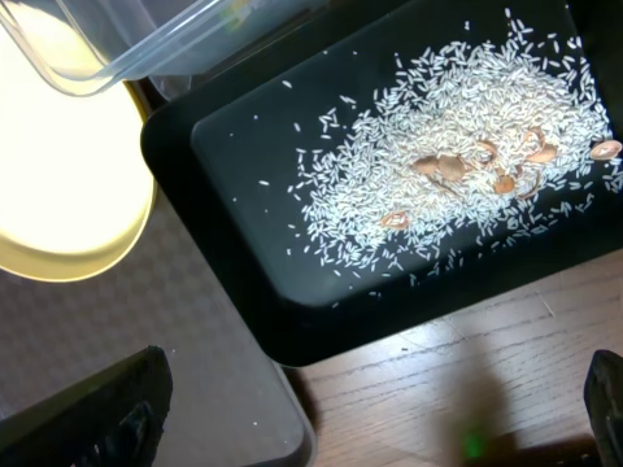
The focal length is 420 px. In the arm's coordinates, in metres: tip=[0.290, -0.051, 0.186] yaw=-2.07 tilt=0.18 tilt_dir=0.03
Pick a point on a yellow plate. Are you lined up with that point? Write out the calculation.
Yellow plate: at (57, 182)
Going straight down, the gripper lands at: (400, 204)
Gap right in the image ~ -0.248 m
Gap up in the image ~ 0.010 m
Image right, in the arm's axes = (cos(yaw), sin(yaw)) = (cos(-2.07), sin(-2.07)) = (-0.479, -0.878)
Image up, in the arm's axes = (-sin(yaw), cos(yaw)) = (0.878, -0.479)
Move = gap right * image right + gap up * image up = -0.248 * (-0.479, -0.878) + 0.010 * (0.878, -0.479) = (0.128, 0.213) m
Goal = tip + move = (0.290, -0.051) + (0.128, 0.213) = (0.418, 0.162) m
Distance to move = sqrt(0.128**2 + 0.213**2) = 0.249 m
Lined up (within 0.02 m)? 0.249 >= 0.02, so no
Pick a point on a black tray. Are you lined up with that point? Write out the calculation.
Black tray: at (216, 149)
Going straight down, the gripper lands at: (400, 204)
Gap right in the image ~ -0.126 m
Gap up in the image ~ 0.034 m
Image right, in the arm's axes = (cos(yaw), sin(yaw)) = (cos(-2.07), sin(-2.07)) = (-0.479, -0.878)
Image up, in the arm's axes = (-sin(yaw), cos(yaw)) = (0.878, -0.479)
Move = gap right * image right + gap up * image up = -0.126 * (-0.479, -0.878) + 0.034 * (0.878, -0.479) = (0.090, 0.094) m
Goal = tip + move = (0.290, -0.051) + (0.090, 0.094) = (0.380, 0.043) m
Distance to move = sqrt(0.090**2 + 0.094**2) = 0.130 m
Lined up (within 0.02 m)? 0.130 >= 0.02, so no
